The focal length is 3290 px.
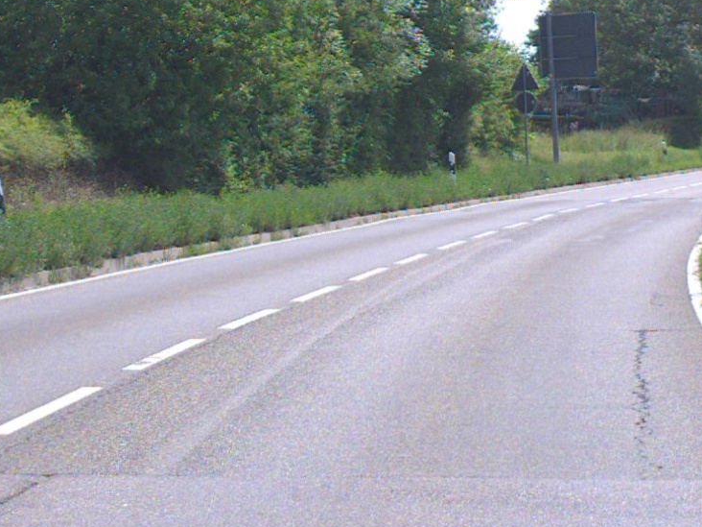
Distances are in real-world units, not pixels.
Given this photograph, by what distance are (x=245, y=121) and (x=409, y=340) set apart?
139 feet

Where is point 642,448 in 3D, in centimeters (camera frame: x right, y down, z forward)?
(138, 87, 1562)

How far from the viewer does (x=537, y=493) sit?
1368cm

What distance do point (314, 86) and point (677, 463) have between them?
2250 inches

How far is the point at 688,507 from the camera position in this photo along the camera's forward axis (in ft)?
42.8

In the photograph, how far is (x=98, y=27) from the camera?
61.1m

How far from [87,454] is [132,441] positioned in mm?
561

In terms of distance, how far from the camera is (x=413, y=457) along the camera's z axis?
15.1 m

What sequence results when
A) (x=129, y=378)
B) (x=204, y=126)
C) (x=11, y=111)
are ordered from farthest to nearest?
(x=204, y=126) > (x=11, y=111) > (x=129, y=378)

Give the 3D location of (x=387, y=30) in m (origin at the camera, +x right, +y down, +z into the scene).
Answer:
(0.88, -5.55, 78.80)

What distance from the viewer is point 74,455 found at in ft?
49.8

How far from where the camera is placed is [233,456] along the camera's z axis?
50.0 ft

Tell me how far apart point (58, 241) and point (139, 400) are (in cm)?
1653

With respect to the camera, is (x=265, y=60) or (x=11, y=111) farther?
(x=265, y=60)

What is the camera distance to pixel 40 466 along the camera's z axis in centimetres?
1470

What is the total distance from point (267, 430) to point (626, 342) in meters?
7.04

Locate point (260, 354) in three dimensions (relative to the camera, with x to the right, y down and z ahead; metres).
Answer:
(-0.59, 0.59, 21.59)

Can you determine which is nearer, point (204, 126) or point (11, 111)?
point (11, 111)

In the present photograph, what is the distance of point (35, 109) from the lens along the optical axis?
56.4 m

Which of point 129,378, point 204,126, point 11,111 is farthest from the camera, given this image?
point 204,126

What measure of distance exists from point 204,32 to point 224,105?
68.7 inches

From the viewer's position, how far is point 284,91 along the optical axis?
69.4 meters
